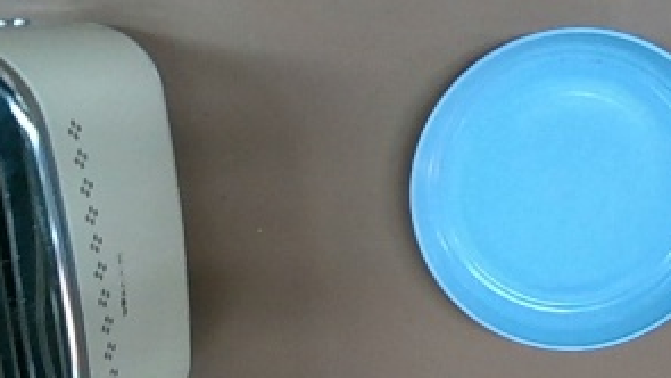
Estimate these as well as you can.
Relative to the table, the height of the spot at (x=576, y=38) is 0.018m.
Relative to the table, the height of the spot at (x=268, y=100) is 0.000m.
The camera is 0.536m above the table.
